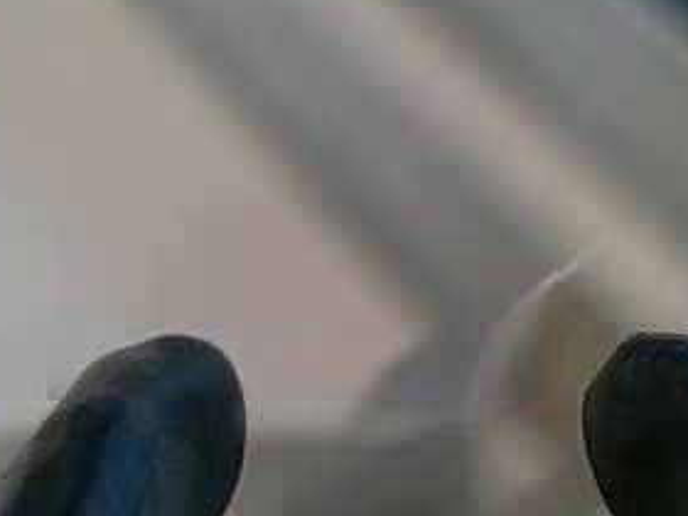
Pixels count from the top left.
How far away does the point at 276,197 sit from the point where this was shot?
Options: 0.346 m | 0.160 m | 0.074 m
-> 0.160 m
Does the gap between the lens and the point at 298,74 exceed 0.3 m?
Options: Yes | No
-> No
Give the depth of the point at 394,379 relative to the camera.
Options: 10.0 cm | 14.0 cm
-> 14.0 cm
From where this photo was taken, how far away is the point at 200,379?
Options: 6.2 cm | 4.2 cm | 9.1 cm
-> 9.1 cm
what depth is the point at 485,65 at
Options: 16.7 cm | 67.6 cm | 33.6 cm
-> 16.7 cm
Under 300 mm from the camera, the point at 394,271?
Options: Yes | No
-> Yes
